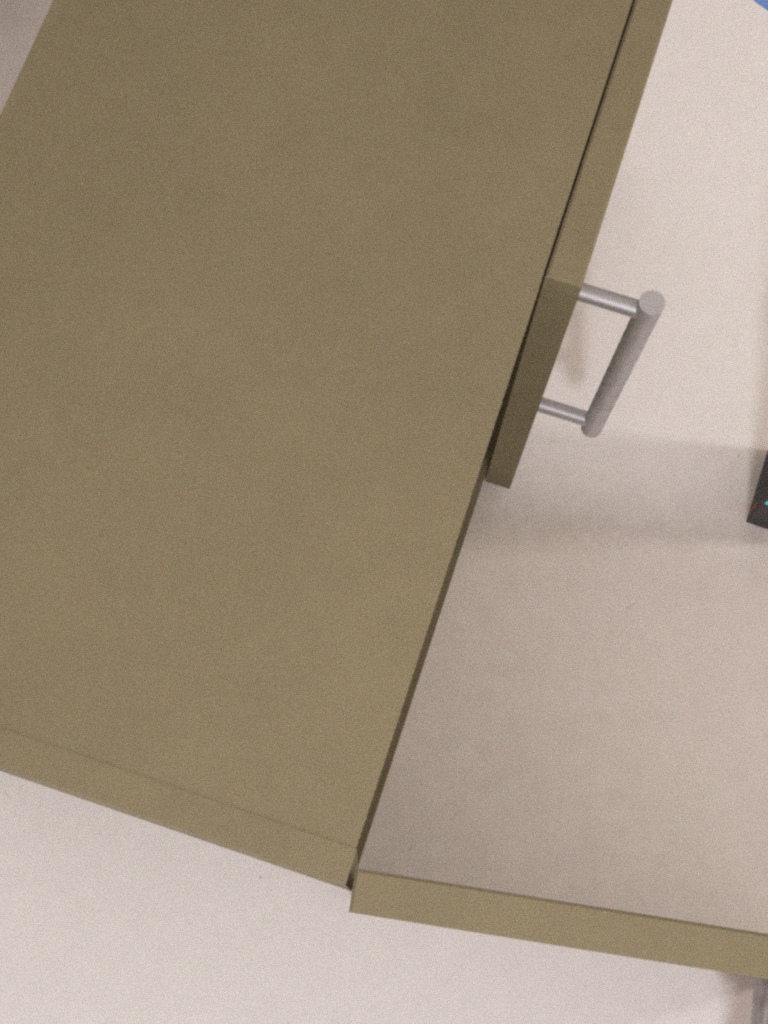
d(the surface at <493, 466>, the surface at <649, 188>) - 8 inches
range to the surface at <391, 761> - 28 inches
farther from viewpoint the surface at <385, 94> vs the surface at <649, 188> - the surface at <649, 188>
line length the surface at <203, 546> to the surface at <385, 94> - 7 inches
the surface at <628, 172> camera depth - 32 inches
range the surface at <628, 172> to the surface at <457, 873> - 16 inches
